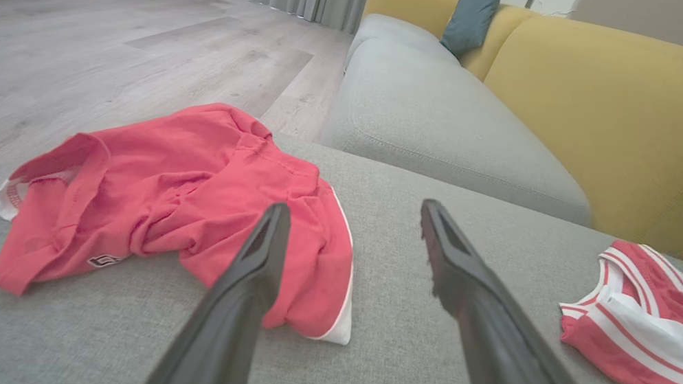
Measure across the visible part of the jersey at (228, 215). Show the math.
Actual span ≈ 25.0 cm
Edges: (5, 181), (349, 234)
Span in the image = √((349 - 5)² + (234 - 181)²) = 348 px
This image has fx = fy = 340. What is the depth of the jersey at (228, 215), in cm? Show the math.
Depth = focal length · actual span / span in the image = 340 · 25.0 / 348 = 24.4 cm
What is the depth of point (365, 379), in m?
0.196
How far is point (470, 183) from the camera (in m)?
0.629
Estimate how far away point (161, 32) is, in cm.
173.3
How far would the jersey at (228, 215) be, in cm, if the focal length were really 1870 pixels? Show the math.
Depth = focal length · actual span / span in the image = 1870 · 25.0 / 348 = 134.3 cm
